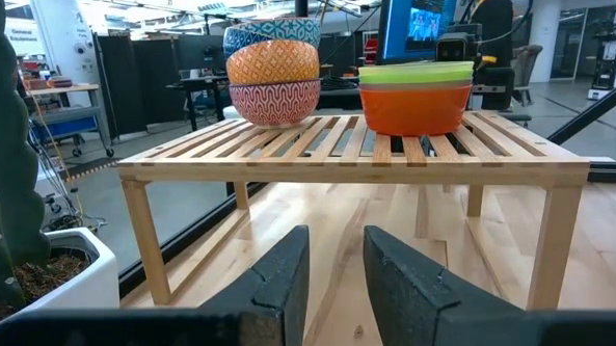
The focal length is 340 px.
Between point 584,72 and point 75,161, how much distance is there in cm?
661.8

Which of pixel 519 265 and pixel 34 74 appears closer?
pixel 519 265

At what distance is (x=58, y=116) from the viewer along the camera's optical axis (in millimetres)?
3857

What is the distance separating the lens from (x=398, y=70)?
0.32 metres

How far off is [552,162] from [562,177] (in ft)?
0.05

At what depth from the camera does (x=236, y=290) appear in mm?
65

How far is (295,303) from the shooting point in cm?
7.2

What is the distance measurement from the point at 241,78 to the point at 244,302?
1.190ft

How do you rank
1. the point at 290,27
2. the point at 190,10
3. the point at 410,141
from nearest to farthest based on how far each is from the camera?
the point at 410,141 < the point at 290,27 < the point at 190,10

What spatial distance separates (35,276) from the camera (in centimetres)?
21.5

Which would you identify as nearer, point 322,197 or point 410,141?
point 410,141

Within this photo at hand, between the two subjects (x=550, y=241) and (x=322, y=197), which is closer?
(x=550, y=241)

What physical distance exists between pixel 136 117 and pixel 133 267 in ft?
18.28

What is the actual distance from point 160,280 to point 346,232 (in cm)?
26.3

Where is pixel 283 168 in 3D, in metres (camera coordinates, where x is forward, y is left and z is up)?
(0.284, 0.021, 0.003)

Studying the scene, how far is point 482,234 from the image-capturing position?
47.1 cm

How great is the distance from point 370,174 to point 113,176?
165.06 inches

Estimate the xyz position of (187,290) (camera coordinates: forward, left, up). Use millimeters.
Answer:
(399, 145, -141)

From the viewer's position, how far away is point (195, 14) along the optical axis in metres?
5.29

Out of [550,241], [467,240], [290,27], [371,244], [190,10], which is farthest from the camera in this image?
[190,10]

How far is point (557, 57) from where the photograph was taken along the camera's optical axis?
14.338 feet

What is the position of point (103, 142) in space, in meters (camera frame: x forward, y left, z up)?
(4.598, 2.816, 0.413)

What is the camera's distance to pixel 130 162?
0.32 m
